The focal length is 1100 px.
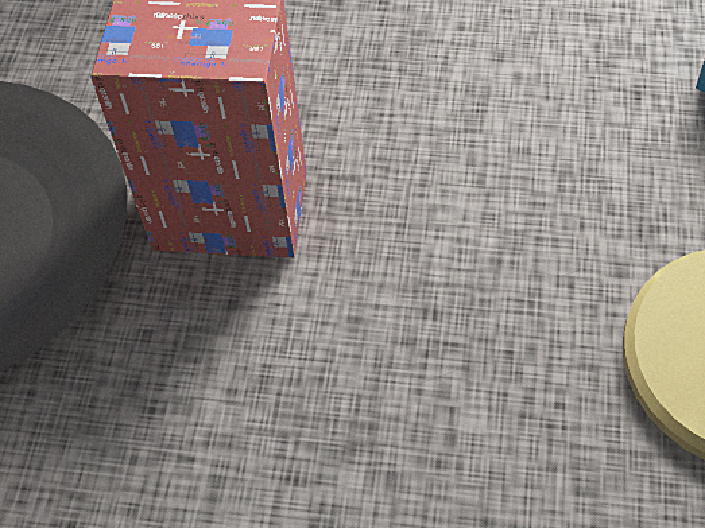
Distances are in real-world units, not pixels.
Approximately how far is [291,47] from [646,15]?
0.267 metres

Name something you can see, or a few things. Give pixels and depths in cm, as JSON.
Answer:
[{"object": "box", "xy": [205, 116], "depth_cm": 60.8}]

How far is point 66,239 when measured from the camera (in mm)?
728

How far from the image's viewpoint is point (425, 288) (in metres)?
0.703

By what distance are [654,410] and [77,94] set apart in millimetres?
466

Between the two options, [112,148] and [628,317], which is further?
[112,148]

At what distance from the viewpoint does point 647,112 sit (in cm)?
77.5

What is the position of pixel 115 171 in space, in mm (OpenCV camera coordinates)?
(-161, -63, 743)

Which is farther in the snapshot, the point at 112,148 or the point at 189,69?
the point at 112,148

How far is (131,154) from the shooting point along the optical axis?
0.643 m

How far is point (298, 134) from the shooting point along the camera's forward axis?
0.709m

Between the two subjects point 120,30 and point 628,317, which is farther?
point 628,317

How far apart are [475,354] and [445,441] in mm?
61

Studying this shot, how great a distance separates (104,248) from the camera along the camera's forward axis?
0.710 meters

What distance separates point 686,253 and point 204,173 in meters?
0.312

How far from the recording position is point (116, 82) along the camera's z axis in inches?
23.29

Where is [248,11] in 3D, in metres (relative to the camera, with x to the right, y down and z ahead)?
(-0.058, -0.140, 0.610)

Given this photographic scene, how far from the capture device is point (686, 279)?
677mm
